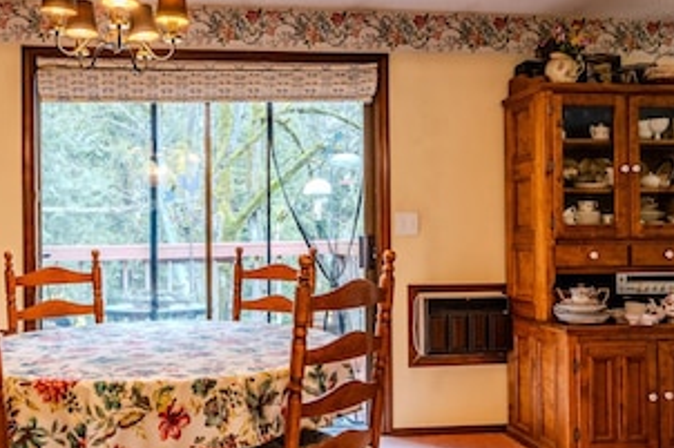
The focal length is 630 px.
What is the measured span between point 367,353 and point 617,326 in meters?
2.01

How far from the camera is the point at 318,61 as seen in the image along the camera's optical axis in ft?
12.0

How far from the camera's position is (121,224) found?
3572 mm

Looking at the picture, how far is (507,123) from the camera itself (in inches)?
155

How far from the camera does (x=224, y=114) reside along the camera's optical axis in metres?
3.72

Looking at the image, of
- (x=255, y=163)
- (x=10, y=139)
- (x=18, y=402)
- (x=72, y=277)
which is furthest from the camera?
(x=255, y=163)

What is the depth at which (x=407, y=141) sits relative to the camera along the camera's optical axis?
12.5 ft

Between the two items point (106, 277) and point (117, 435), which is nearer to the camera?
point (117, 435)

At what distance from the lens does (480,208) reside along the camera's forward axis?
3915 millimetres

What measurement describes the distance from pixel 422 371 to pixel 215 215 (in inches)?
59.7

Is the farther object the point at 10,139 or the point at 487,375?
the point at 487,375

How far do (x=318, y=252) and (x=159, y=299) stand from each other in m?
1.01

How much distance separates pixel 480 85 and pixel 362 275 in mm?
1318

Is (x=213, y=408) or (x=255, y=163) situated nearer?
(x=213, y=408)

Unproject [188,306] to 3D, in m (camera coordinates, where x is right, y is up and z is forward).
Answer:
(-0.90, -0.49, 3.67)

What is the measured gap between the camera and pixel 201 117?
368 centimetres

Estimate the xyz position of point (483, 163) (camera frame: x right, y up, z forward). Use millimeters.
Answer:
(824, 353, 3932)

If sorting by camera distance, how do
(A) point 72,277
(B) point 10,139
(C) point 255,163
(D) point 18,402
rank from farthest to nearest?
(C) point 255,163, (B) point 10,139, (A) point 72,277, (D) point 18,402

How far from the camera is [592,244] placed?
3.57 m

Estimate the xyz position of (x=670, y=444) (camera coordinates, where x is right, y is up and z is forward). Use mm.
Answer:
(1605, -1094, 3420)

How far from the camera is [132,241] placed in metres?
3.60

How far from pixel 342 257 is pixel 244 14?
155cm

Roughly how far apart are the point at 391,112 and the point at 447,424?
1847 mm
